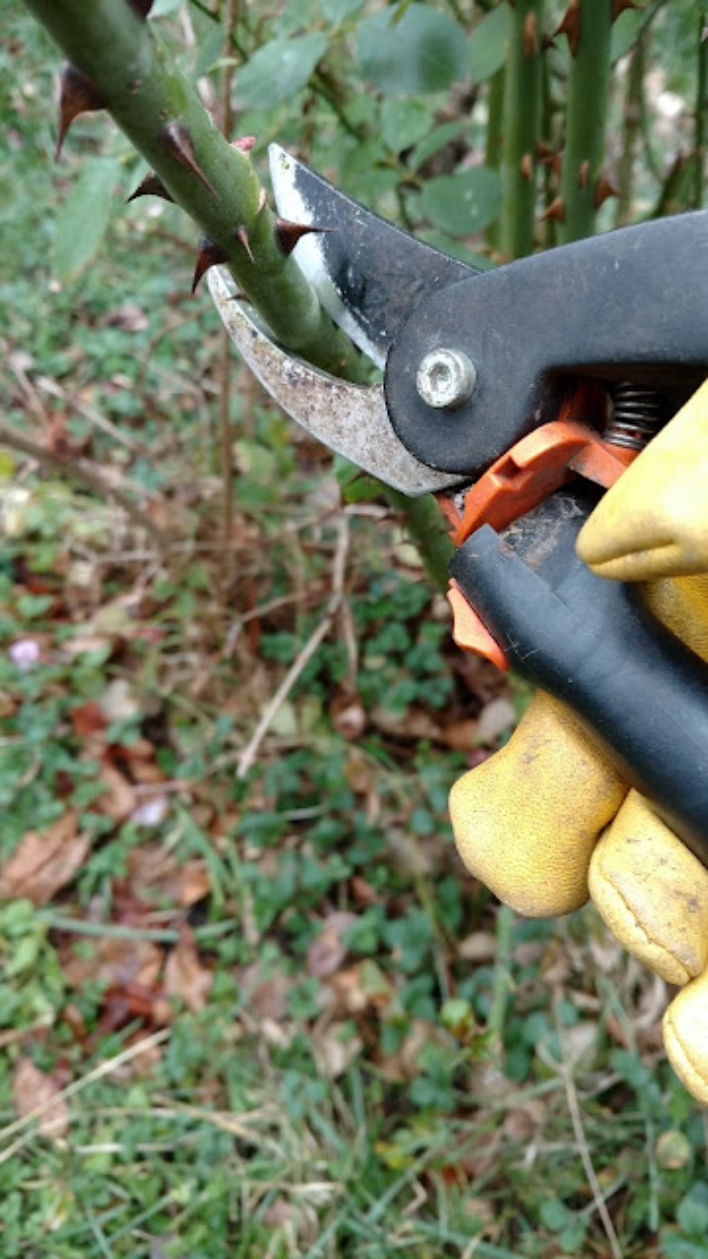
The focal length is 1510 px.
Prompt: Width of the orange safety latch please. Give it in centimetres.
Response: 1.2 centimetres.

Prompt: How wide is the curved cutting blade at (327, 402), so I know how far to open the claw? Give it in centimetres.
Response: 1.3 centimetres.

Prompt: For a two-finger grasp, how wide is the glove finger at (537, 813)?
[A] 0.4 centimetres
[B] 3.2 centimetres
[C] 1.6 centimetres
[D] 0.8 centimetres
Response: [B] 3.2 centimetres

